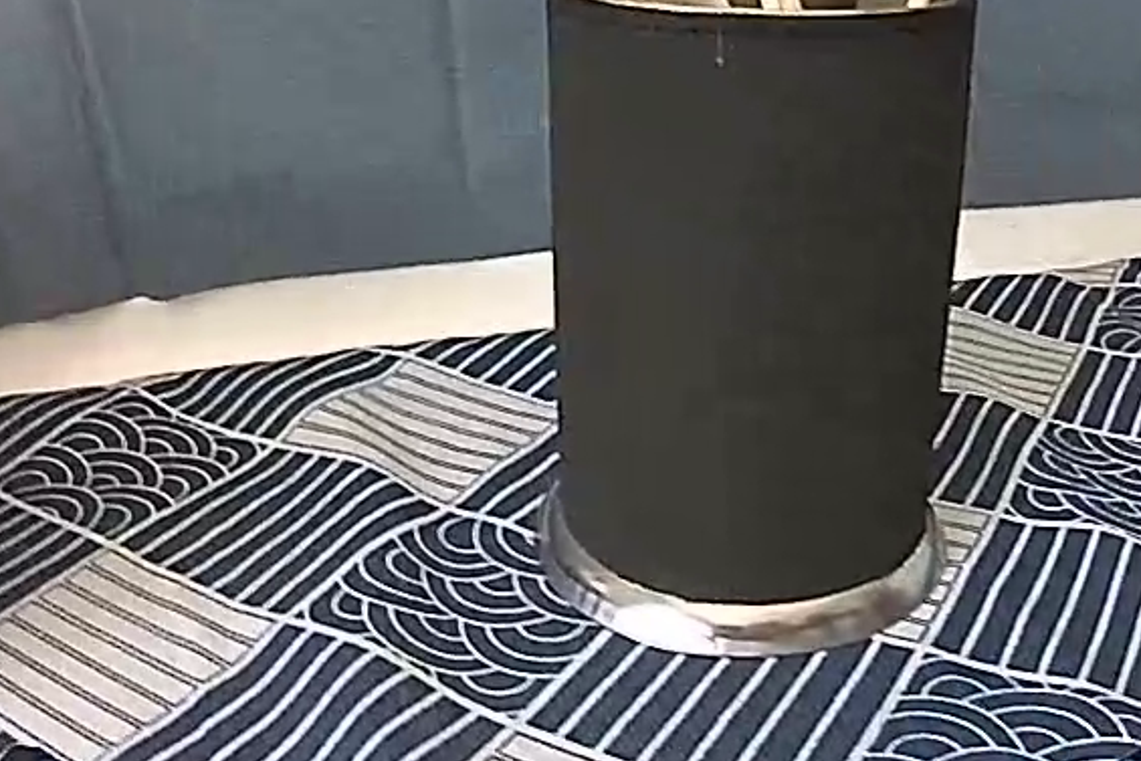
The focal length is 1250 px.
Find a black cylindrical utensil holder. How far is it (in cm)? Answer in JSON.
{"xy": [760, 184], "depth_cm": 26.8}
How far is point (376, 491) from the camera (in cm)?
38.2
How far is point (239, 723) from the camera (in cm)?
29.2
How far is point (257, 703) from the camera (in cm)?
30.0
